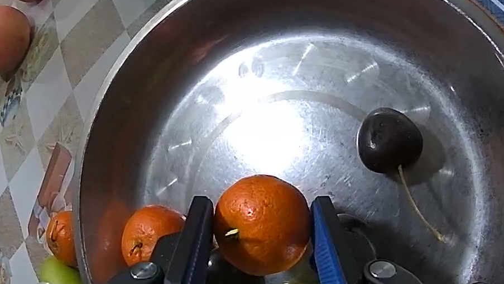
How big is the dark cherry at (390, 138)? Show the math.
Physical size ~ 2.6 cm
Endpoints: (374, 172), (404, 113)
Size in pixels = sqrt((404 - 374)**2 + (172 - 113)**2) = 66 px
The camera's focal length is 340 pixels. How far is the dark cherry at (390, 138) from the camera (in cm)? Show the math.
Distance = focal length * physical size / size in pixels = 340 * 2.6 / 66 = 13.4 cm
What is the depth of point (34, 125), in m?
0.258
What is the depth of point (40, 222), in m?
0.232
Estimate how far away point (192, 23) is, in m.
0.173
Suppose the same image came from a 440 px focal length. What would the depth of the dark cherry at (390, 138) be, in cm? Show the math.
Distance = focal length * physical size / size in pixels = 440 * 2.6 / 66 = 17.3 cm
